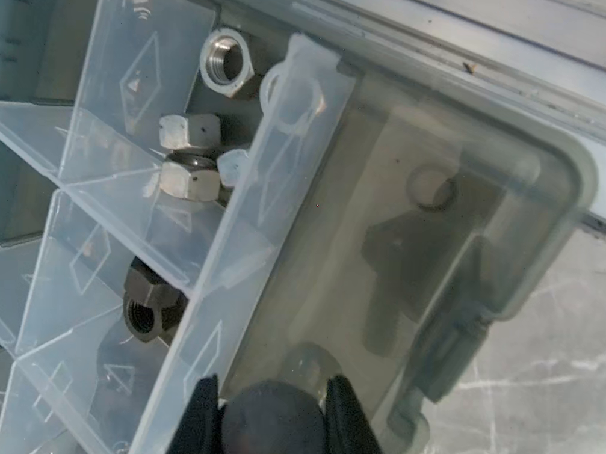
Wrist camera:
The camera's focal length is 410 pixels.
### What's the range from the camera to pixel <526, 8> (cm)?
Roughly 15.9 centimetres.

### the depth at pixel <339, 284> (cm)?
Roughly 15.9 centimetres.

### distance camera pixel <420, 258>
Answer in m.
Roughly 0.146 metres.

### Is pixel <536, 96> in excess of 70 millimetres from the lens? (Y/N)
Y.

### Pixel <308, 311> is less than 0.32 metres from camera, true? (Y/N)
Y.

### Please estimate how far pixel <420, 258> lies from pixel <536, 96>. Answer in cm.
Roughly 6.6 centimetres.

